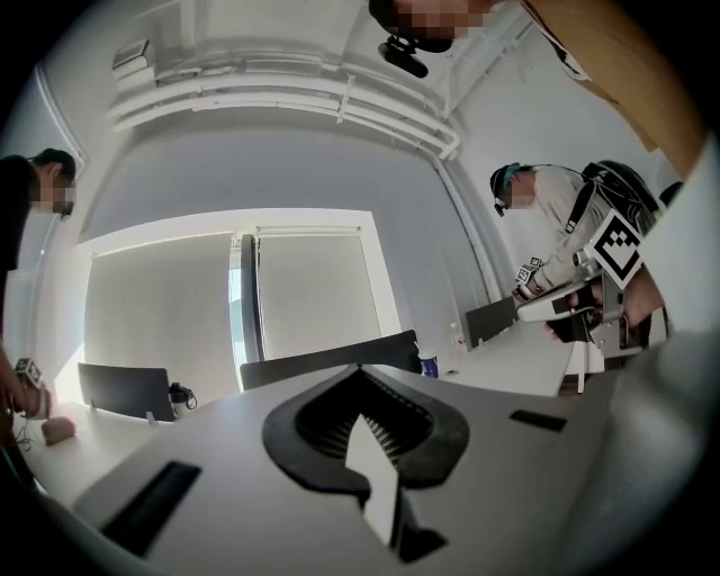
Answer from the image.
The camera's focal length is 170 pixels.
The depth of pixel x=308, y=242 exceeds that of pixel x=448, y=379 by 41 cm.
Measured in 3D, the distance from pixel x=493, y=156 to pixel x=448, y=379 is 240 cm.
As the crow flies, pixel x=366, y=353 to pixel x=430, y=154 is 237 cm.
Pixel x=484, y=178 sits 157 cm from the camera.
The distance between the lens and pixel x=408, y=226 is 120 cm.
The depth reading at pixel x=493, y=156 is 139 cm.
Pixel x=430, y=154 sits 172 cm from the camera.
